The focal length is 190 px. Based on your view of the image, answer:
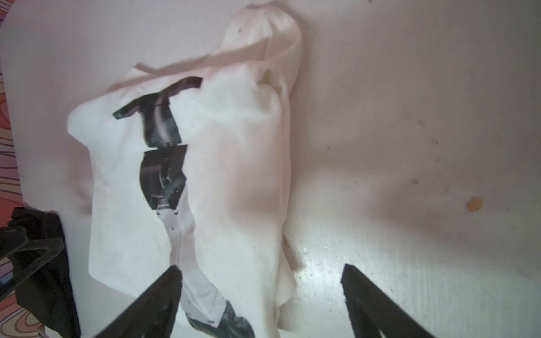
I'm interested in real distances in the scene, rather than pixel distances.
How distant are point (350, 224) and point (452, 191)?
0.181 feet

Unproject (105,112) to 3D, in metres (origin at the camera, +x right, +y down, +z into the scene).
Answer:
(-0.156, -0.052, 0.189)

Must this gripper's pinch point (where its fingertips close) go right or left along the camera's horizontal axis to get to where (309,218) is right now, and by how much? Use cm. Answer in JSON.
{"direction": "right", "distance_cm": 3.7}

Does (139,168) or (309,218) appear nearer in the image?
(309,218)

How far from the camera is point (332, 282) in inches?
5.36

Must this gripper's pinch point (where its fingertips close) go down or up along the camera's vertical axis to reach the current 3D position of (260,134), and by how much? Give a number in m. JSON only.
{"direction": "up", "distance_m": 0.071}

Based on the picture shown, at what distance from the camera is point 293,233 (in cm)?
14.8

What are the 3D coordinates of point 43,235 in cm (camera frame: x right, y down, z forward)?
(-40.2, 11.7, 34.8)

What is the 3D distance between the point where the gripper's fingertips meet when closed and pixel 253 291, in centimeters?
4.4

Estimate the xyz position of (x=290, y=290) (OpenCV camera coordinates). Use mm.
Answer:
(21, 83, 136)

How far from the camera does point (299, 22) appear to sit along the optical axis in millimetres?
130

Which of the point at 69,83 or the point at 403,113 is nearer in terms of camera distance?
the point at 403,113

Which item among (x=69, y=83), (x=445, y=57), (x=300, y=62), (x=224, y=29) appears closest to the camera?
(x=445, y=57)

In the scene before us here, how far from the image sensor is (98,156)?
8.80 inches

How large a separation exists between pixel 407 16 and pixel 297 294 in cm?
18.6

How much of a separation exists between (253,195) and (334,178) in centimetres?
5.6

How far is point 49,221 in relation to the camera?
1.175 ft

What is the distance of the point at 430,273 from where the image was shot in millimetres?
109

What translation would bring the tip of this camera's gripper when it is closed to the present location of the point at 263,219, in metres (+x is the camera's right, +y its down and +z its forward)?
(0.002, -0.018, 0.032)

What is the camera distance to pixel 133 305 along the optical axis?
0.223ft

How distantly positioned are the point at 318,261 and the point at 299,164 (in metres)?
0.07

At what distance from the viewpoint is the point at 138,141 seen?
18.1cm

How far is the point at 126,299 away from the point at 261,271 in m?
0.27

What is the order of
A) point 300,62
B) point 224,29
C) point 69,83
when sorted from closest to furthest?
point 300,62 < point 224,29 < point 69,83

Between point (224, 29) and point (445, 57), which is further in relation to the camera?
point (224, 29)

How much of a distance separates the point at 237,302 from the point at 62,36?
0.44 m

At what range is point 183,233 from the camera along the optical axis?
0.16 meters
